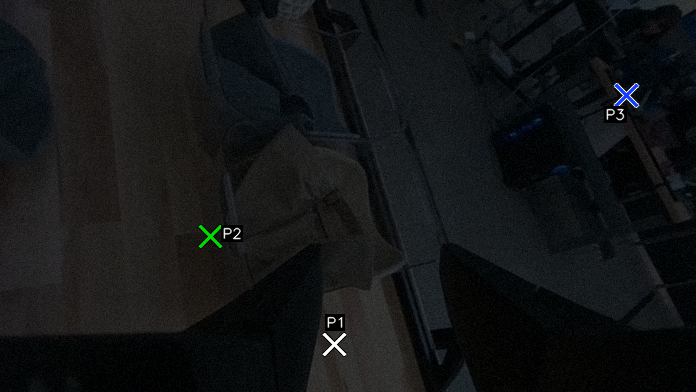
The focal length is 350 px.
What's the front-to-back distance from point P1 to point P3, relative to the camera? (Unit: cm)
approx. 227cm
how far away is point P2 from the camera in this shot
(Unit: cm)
approx. 37cm
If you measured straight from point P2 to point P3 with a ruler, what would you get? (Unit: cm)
approx. 332cm
